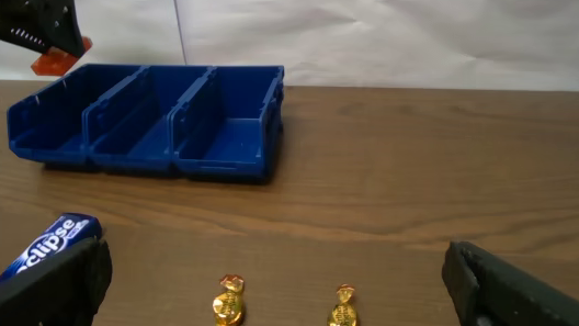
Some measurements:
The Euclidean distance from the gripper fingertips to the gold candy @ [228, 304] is one hundred ninety millimetres.
